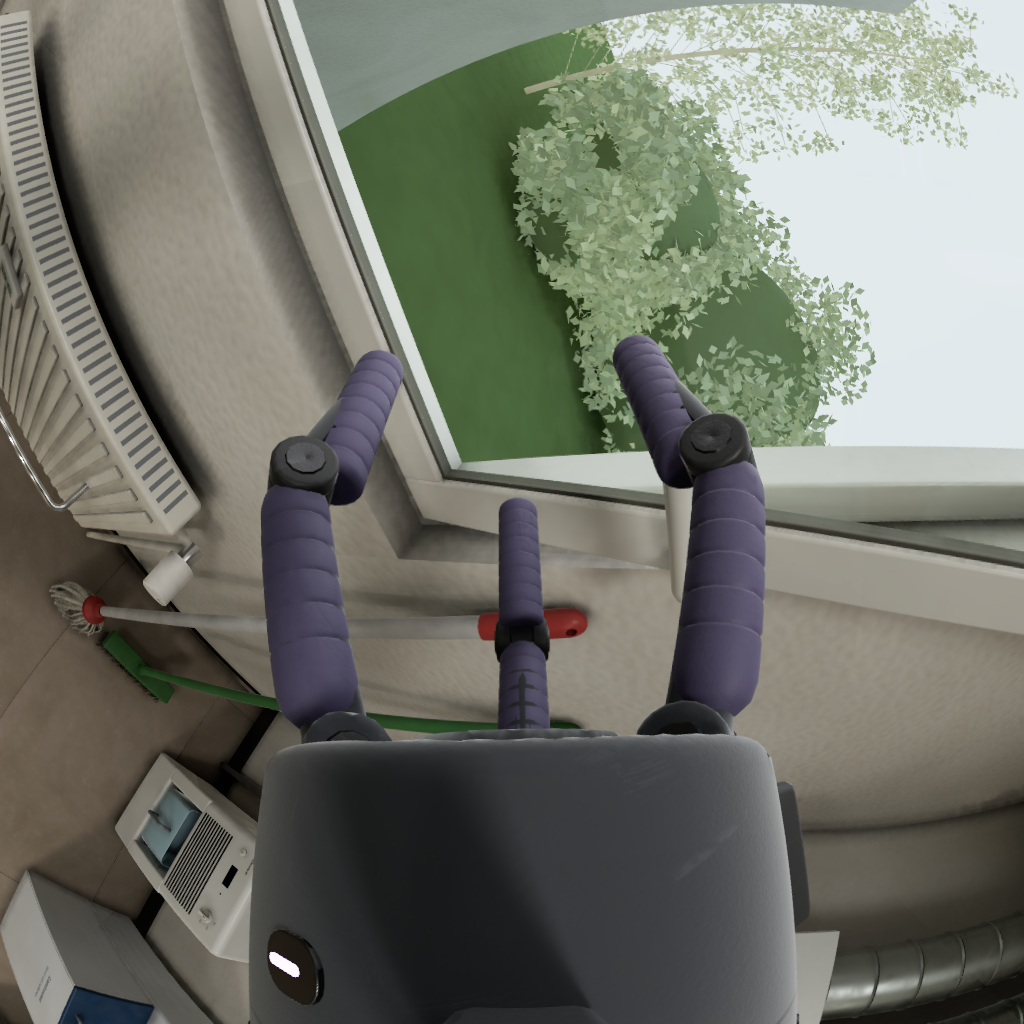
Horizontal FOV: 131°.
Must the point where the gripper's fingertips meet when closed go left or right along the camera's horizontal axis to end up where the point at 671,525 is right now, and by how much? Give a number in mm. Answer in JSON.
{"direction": "right", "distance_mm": 75}

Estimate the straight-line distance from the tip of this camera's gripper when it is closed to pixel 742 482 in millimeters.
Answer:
72

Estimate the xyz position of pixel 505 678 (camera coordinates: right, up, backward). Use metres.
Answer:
(-0.002, -0.047, -0.120)

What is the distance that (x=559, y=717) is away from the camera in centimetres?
55.6

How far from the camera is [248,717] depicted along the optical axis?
4.335ft

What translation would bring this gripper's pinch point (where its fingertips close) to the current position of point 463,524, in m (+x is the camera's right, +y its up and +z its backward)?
(-0.043, -0.033, -0.269)

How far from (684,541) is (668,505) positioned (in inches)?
0.84

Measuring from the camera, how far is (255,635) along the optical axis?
2.745ft

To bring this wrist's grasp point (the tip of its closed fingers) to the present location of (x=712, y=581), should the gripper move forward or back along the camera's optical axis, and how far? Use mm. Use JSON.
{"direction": "back", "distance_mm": 65}

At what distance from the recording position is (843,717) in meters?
0.374

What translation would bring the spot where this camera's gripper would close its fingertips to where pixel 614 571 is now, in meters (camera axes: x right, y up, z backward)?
(0.081, -0.069, -0.220)

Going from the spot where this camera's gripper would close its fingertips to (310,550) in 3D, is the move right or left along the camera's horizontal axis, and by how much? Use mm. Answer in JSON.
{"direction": "left", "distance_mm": 34}

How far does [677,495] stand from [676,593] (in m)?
0.066

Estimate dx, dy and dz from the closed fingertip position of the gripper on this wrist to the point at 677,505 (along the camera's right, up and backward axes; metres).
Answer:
(0.075, -0.019, -0.065)

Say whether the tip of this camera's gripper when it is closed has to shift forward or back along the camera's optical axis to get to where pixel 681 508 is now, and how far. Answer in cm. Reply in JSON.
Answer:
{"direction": "forward", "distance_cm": 6.5}

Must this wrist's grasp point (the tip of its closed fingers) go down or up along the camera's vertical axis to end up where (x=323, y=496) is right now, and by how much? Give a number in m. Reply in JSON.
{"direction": "down", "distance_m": 0.019}

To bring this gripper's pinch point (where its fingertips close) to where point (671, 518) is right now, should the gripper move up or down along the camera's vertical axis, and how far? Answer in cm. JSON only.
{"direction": "down", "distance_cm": 2.5}

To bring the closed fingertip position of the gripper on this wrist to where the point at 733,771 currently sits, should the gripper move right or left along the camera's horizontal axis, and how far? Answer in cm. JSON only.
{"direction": "right", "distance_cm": 2.3}

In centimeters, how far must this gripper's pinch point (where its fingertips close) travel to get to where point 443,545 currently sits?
31.9
